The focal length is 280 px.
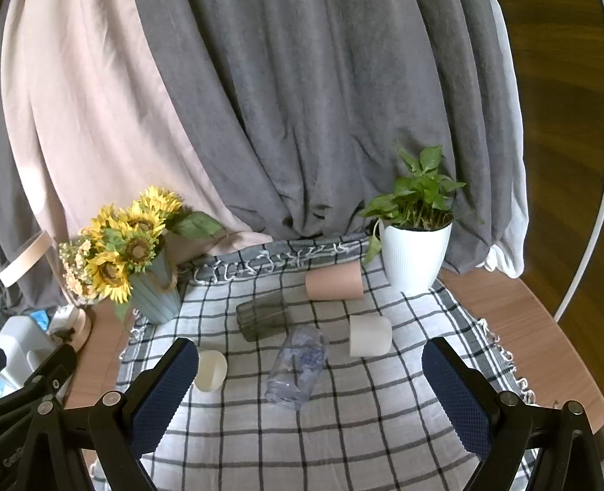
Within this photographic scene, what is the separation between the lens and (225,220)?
668 mm

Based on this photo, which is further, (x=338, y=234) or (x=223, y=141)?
(x=338, y=234)

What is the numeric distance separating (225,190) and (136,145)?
0.242 m

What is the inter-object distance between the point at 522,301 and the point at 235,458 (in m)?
0.606

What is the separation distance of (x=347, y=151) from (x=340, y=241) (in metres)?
0.225

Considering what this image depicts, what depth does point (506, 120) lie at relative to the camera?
0.364 meters

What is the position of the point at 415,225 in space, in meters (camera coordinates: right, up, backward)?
(0.212, 0.040, -0.487)

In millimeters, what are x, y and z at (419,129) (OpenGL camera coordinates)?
(218, 220, -453)

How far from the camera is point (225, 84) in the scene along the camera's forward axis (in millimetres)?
465

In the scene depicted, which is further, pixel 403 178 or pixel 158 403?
pixel 403 178

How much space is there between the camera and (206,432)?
331 millimetres

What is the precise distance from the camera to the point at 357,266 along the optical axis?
1.650 ft

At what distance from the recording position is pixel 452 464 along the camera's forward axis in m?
0.231

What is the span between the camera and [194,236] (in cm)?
53.1

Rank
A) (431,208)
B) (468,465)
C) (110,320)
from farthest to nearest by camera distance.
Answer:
(110,320)
(431,208)
(468,465)

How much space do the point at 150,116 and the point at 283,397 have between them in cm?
57.9

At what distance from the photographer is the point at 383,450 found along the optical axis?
0.278 m

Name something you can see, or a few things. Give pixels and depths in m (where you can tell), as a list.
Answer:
- white cup (369,335): 0.389 m
- dark glass (263,316)
- pink cup (334,282): 0.509 m
- clear plastic cup (297,367)
- white potted plant (418,239): 0.434 m
